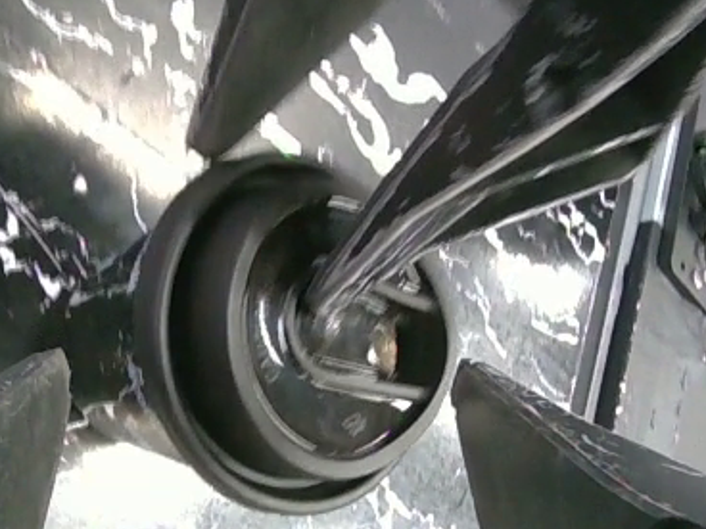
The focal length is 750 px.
At what distance from the camera does point <121, 127> appear?
[a] 12.6 cm
[b] 26.2 cm
[c] 2.9 cm
[d] 6.0 cm
-> b
At what distance from the camera does point <409, 29> appear?
[a] 20.0 cm
[b] 37.8 cm
-> b
At what distance from the camera does point <106, 234> appear?
[a] 49.5 cm
[b] 97.4 cm
[c] 191.5 cm
[d] 25.2 cm
-> d
At what distance from the camera does point <415, 361> appear?
[a] 54.9 cm
[b] 38.6 cm
[c] 19.0 cm
[d] 27.1 cm
-> c
At what distance from the camera does point <501, 315> appear?
[a] 65.6 cm
[b] 181.3 cm
[c] 39.5 cm
[d] 109.1 cm
-> c
At what distance from the camera does point <534, 464> appear?
[a] 11.0 cm
[b] 20.9 cm
-> a
Point <501, 315> to point <415, 361>, how far?
[a] 21.3 cm
[b] 41.6 cm
[c] 10.9 cm
-> a
